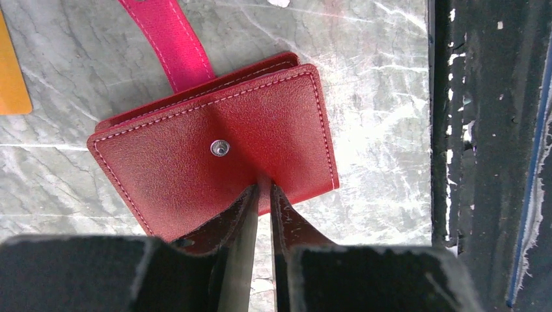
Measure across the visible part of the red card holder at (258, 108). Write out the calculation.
Physical span ≈ 10.2 cm
Edges: (118, 192), (326, 114)
Span in pixels = √((326 − 118)² + (192 − 114)²) = 222 px
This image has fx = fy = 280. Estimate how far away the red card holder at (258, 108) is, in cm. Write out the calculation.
Distance from the camera = focal length × physical span ÷ span in pixels = 280 × 10.2 ÷ 222 = 12.9 cm
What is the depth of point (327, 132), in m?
0.137
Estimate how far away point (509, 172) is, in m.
0.190
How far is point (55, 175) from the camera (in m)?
0.142
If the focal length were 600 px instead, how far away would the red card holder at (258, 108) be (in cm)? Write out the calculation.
Distance from the camera = focal length × physical span ÷ span in pixels = 600 × 10.2 ÷ 222 = 27.6 cm
